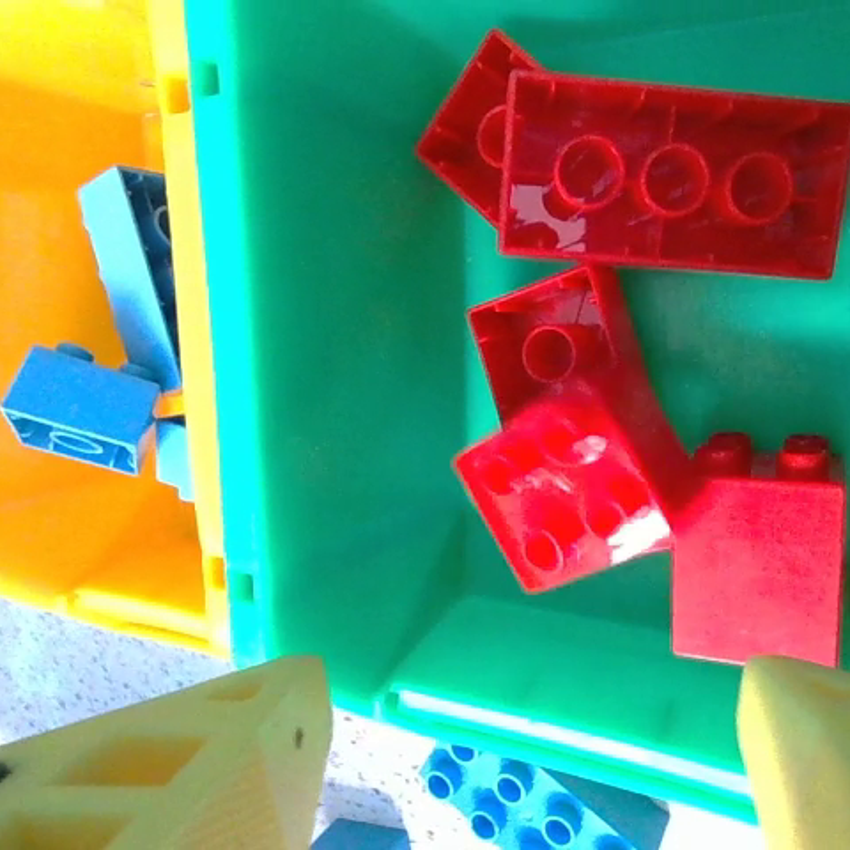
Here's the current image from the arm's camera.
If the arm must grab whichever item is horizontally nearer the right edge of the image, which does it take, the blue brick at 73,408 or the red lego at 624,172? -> the red lego
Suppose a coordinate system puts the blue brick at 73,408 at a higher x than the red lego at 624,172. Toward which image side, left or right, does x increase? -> left
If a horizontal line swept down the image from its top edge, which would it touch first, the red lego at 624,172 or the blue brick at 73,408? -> the red lego
